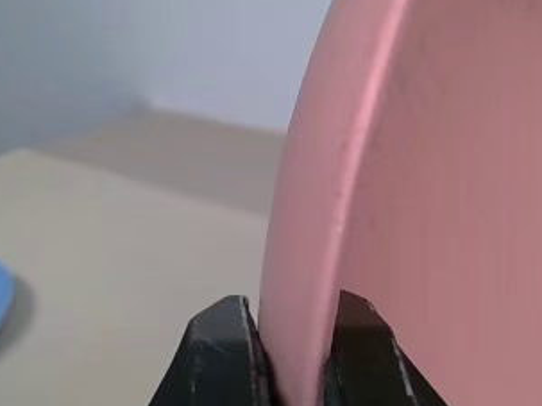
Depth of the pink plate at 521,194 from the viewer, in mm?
Roughly 162 mm.
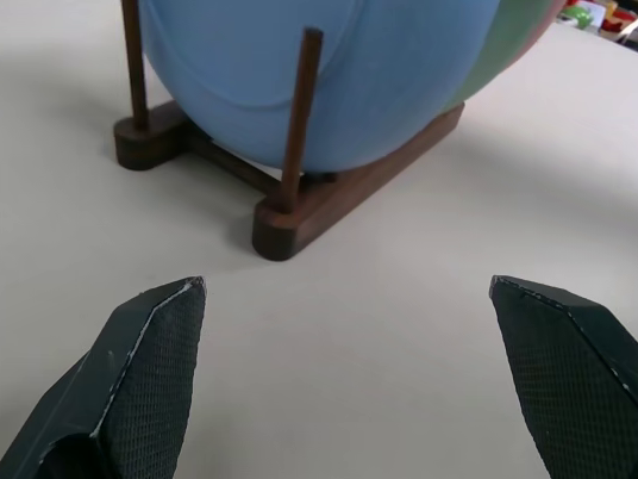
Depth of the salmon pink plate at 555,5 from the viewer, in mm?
Roughly 204 mm.
